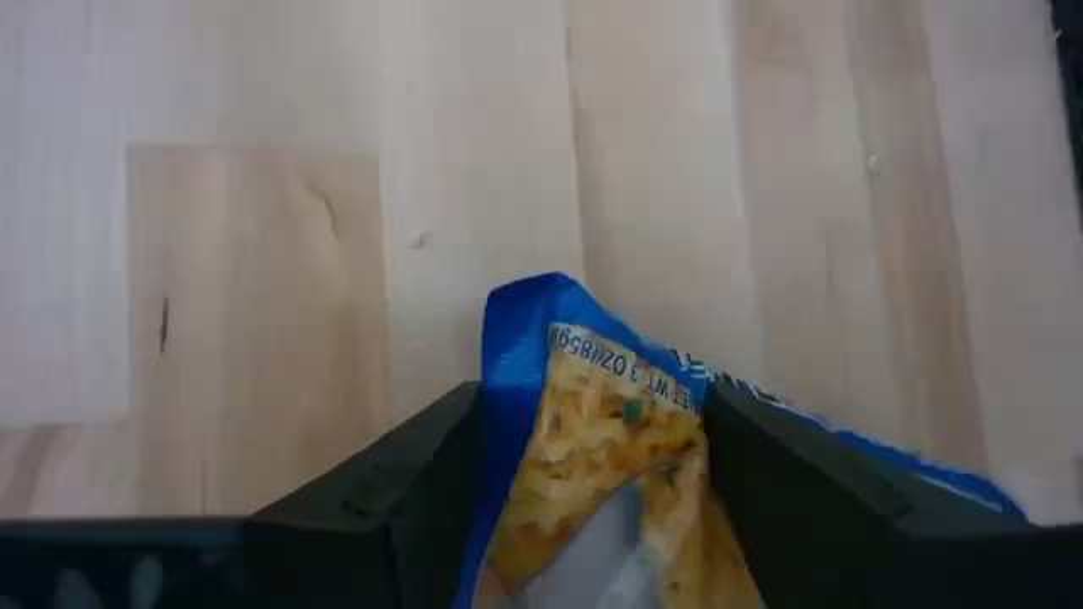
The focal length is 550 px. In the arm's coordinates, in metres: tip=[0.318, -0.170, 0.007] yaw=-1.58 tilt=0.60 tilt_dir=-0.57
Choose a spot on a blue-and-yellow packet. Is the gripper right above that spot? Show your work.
Blue-and-yellow packet: pixel (591, 457)
Going straight down, the gripper lands at: (596, 405)
Gap right in the picture: about -0.008 m
Gap up in the picture: about -0.008 m
Picture right, in the arm's axes = (cos(yaw), sin(yaw)) = (cos(-1.58), sin(-1.58)) = (-0.009, -1.000)
Picture up, in the arm's axes = (-sin(yaw), cos(yaw)) = (1.000, -0.009)
Move = gap right * picture right + gap up * picture up = -0.008 * (-0.009, -1.000) + (-0.008) * (1.000, -0.009) = (-0.008, 0.008) m
New position = tip + move = (0.318, -0.170) + (-0.008, 0.008) = (0.310, -0.162) m
Distance to move = sqrt((-0.008)^2 + 0.008^2) = 0.011 m
Lined up (within 0.02 m)? 0.011 < 0.02, so yes
